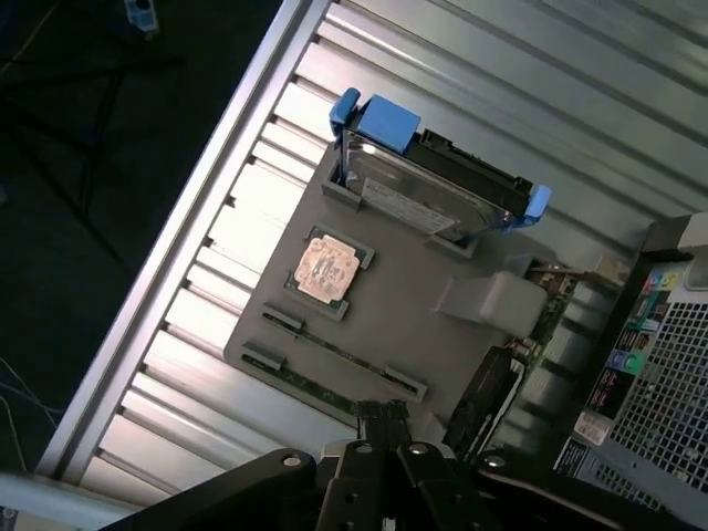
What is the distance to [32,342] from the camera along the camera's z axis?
1166 mm

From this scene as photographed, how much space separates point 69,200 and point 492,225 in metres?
1.086

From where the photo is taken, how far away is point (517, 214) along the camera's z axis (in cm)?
21.8

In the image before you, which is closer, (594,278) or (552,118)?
(594,278)

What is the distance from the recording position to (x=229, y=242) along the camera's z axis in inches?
14.59

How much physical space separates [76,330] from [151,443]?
0.979 metres

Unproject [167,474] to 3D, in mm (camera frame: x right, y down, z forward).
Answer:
(-156, 171, 364)

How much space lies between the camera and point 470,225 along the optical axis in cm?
26.0

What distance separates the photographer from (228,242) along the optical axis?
37.1 centimetres

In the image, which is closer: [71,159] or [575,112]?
[575,112]

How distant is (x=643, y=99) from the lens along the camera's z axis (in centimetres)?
37.9

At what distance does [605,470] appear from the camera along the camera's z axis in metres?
0.326

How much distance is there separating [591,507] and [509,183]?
16.6cm

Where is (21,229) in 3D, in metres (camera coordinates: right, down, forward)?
(-0.897, -0.112, 1.167)

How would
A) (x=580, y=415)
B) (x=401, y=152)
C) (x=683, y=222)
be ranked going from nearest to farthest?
(x=401, y=152), (x=683, y=222), (x=580, y=415)

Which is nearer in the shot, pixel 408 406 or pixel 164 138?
pixel 408 406

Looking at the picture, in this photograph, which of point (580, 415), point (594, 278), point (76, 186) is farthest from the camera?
point (76, 186)

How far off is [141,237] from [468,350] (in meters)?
1.042

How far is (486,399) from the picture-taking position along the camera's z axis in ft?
0.971

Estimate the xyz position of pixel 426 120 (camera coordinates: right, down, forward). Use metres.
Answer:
(0.064, -0.130, 0.376)

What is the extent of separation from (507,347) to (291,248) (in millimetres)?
186

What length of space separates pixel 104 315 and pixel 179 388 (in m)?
0.942

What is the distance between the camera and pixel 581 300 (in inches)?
14.75
